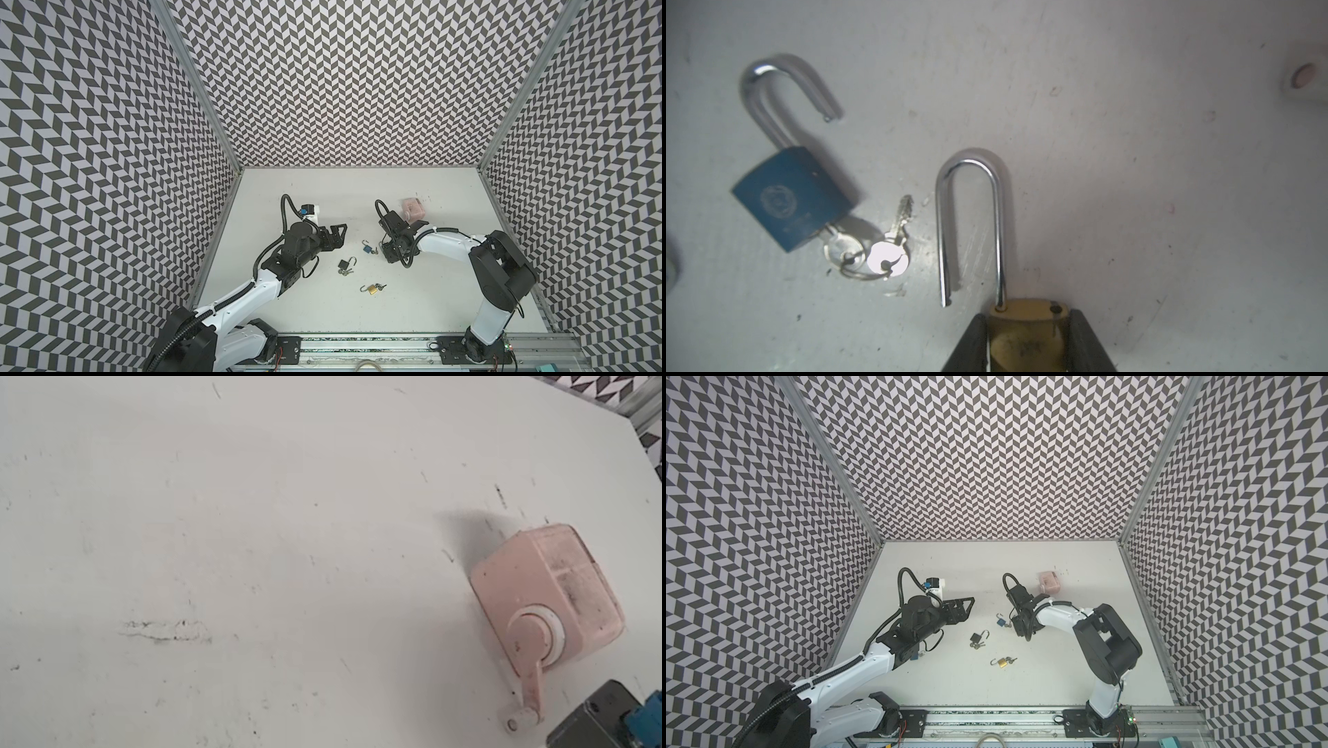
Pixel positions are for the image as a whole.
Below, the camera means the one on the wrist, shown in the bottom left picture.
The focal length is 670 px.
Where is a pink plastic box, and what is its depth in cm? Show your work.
Position in the image: (545, 594)
Edges: (497, 638), (610, 589)
Size in pixels = √((610 - 497)² + (638 - 589)²) = 123 px
Physical size ≈ 7.7 cm
Distance = focal length × physical size / size in pixels = 670 × 7.7 / 123 = 41.9 cm
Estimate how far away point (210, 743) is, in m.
0.283
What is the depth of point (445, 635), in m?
0.406
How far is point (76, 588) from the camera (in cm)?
28.1
